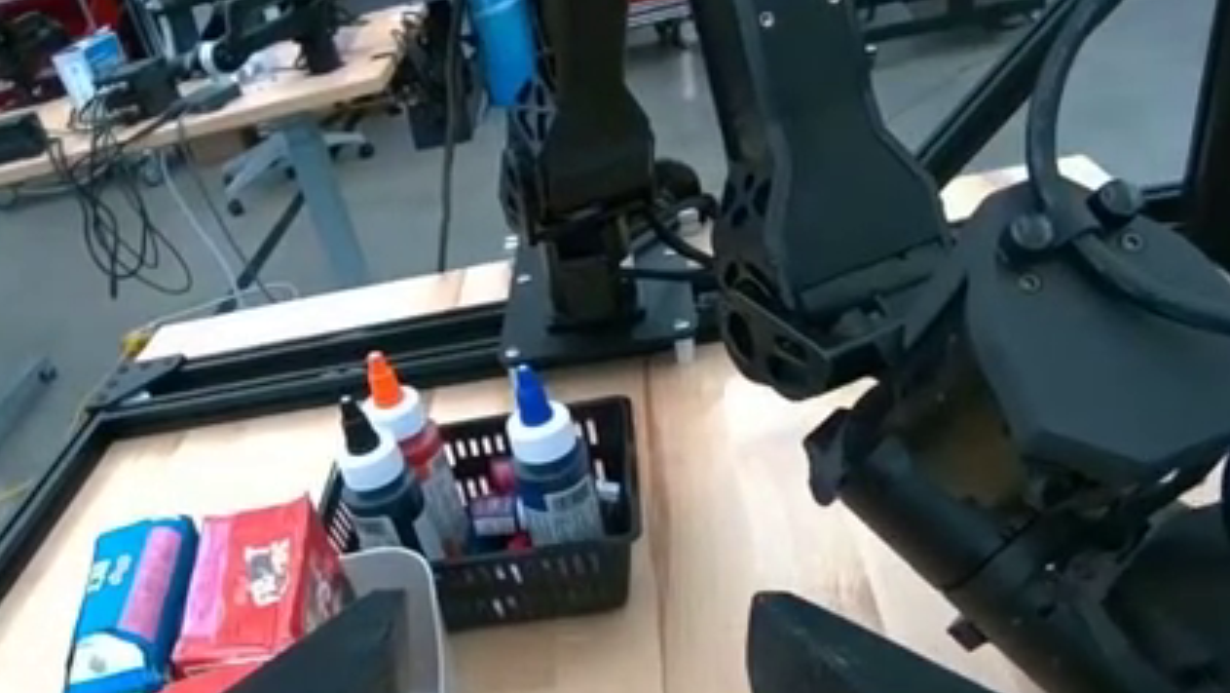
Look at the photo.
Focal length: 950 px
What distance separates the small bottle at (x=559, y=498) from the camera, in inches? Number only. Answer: 16.0
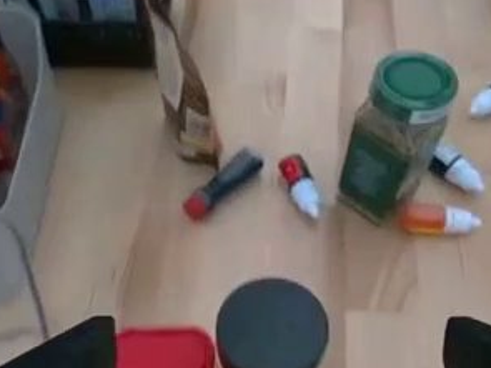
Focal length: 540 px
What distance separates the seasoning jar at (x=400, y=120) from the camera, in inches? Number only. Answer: 11.4
